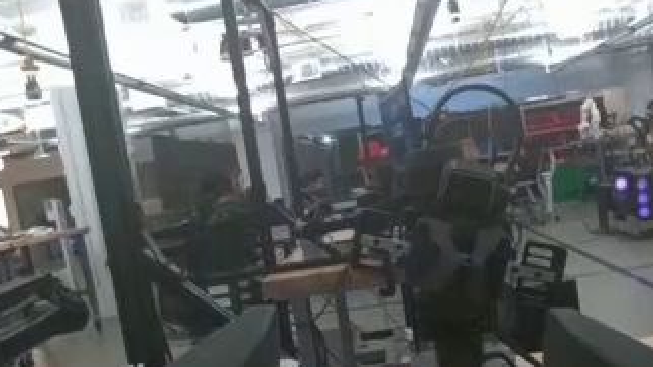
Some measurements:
(1) How far is the spot at pixel [315, 43] from me, looking through this camera?
Solution: The camera is 5.19 m from the spot at pixel [315, 43].
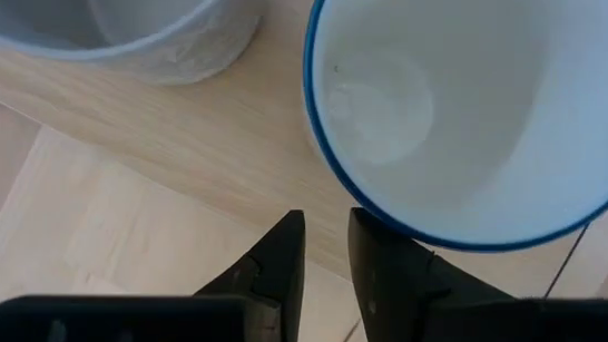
(2) How far is the spot at pixel [523, 319] from me, looking through this camera?
Solution: The camera is 0.04 m from the spot at pixel [523, 319].
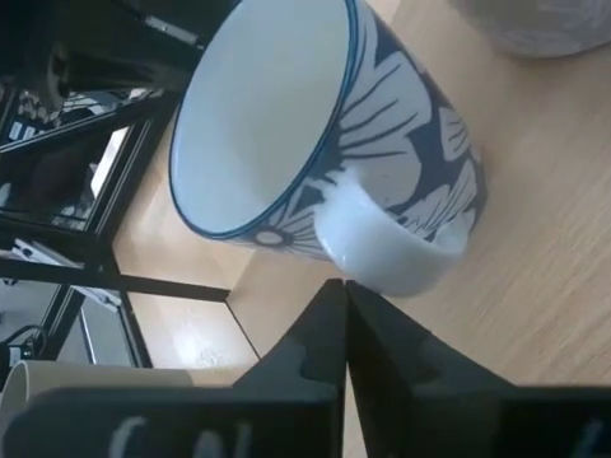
(3) How far is the spot at pixel [532, 210] from me, looking through this camera?
Solution: The camera is 0.16 m from the spot at pixel [532, 210].
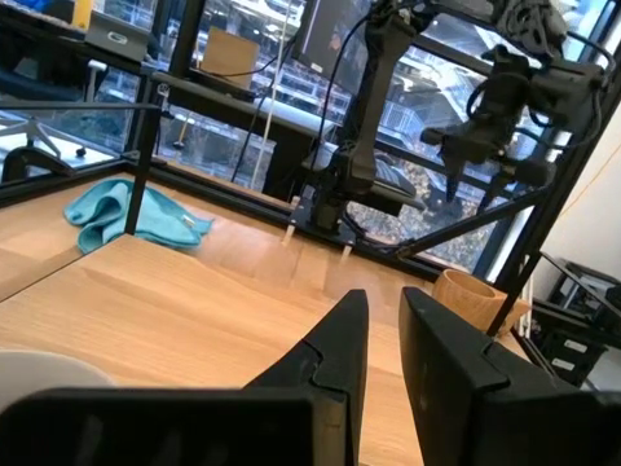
(4) How far is the spot at pixel [91, 297] from me, looking through this camera?
Solution: The camera is 0.34 m from the spot at pixel [91, 297].
